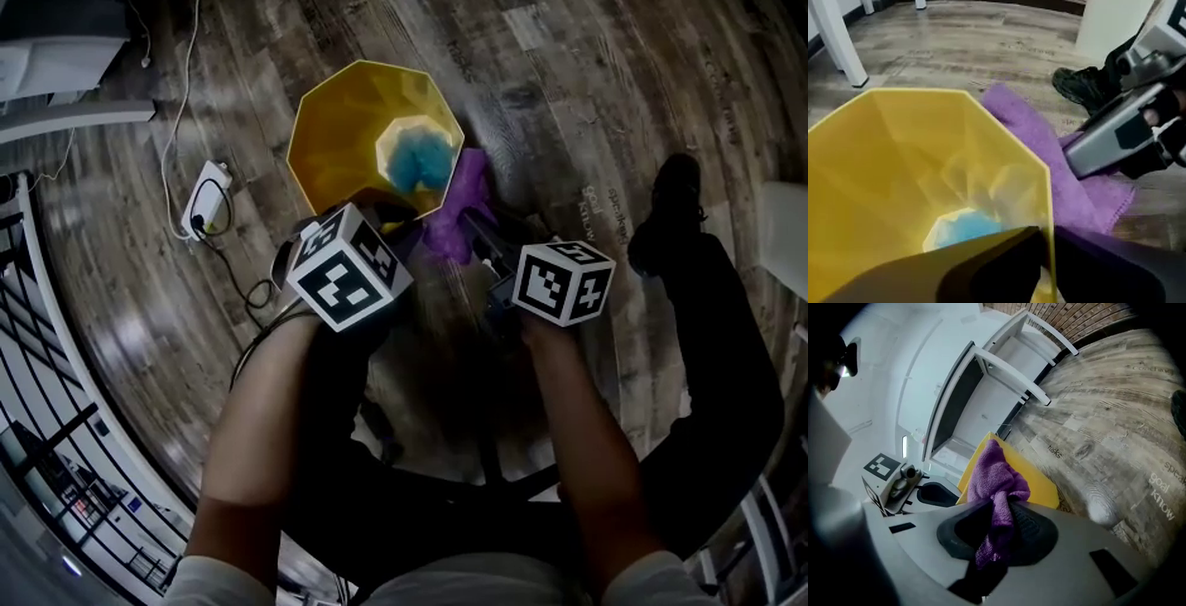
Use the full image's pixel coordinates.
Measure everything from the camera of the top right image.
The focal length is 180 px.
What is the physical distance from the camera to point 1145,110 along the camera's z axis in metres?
0.096

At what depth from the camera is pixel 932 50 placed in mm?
724

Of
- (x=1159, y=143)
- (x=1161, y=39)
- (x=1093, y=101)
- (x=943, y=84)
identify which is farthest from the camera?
(x=943, y=84)

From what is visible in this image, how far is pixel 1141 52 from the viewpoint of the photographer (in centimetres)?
11.3

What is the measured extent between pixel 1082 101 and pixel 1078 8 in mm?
1054

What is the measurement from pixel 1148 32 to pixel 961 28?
981 mm

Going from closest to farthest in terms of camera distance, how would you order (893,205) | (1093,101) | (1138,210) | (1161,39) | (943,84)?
(1161,39) → (893,205) → (1138,210) → (1093,101) → (943,84)

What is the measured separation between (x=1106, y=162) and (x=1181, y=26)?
0.116 meters

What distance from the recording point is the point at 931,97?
0.143m

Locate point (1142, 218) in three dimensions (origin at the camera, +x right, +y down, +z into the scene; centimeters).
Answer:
(34.3, 17.3, 32.5)

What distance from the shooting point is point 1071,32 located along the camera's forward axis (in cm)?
84.6

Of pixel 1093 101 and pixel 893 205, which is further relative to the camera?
pixel 1093 101

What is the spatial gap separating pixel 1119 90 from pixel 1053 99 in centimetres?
21.6

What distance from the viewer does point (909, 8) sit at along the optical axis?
1090mm

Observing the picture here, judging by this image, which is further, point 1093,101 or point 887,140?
point 1093,101

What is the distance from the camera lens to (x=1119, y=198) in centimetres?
12.2

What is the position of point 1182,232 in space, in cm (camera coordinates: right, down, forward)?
(46.9, 23.1, 28.5)

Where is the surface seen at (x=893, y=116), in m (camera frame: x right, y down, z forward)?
(-0.094, -0.030, 0.155)

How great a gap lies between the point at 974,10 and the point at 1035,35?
0.535 metres

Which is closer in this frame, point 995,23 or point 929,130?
point 929,130

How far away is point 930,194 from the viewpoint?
0.207 metres

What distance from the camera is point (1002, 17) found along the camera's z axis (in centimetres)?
93.3

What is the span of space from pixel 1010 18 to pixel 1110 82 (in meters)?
0.845
